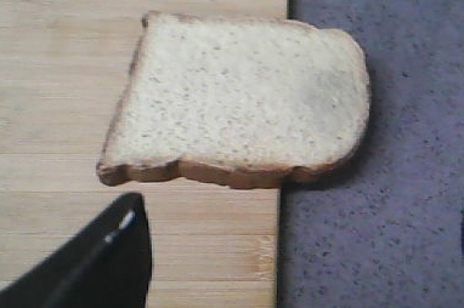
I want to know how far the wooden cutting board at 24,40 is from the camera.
~37.1 cm
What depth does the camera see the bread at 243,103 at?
~32.7 cm
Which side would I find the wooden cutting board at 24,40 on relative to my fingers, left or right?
left
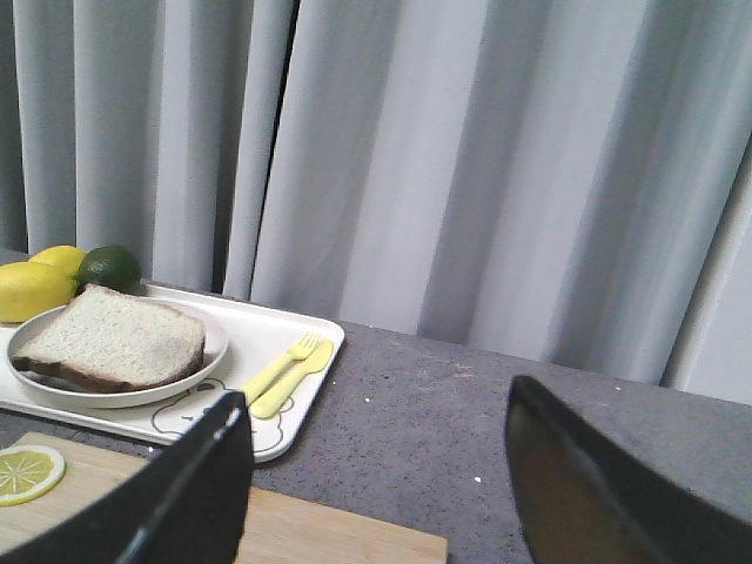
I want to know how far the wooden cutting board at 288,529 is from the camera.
~38.9 cm
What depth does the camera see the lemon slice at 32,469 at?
~40.3 cm
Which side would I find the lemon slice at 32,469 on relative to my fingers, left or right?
left
